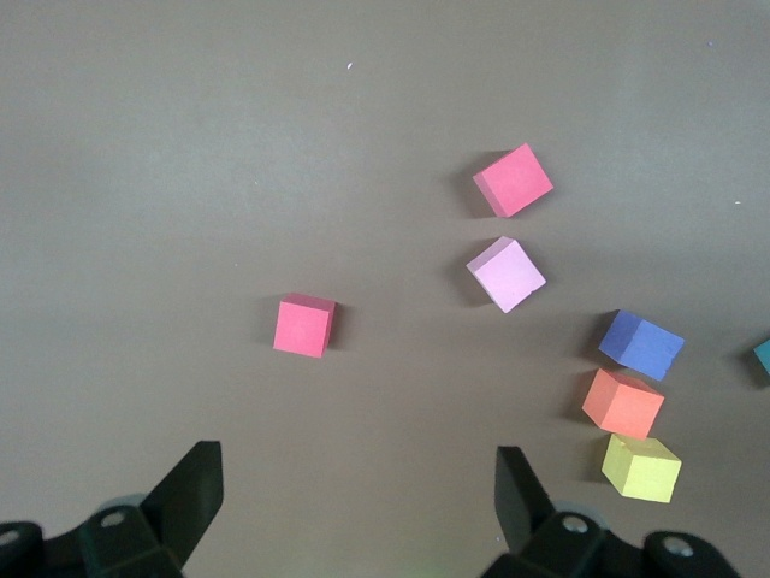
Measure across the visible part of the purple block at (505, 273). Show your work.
Actual size ≈ 6.0 cm
Edges: (486, 289), (527, 256)
Size in pixels = √((527 - 486)² + (289 - 256)²) = 53 px
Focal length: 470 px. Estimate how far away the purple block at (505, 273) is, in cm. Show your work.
Distance from the camera = focal length · actual size / size in pixels = 470 · 6.0 / 53 = 53.2 cm
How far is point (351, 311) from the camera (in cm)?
61.1
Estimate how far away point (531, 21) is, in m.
0.543
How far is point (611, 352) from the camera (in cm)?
58.0
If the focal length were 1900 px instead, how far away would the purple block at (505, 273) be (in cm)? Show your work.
Distance from the camera = focal length · actual size / size in pixels = 1900 · 6.0 / 53 = 215.1 cm
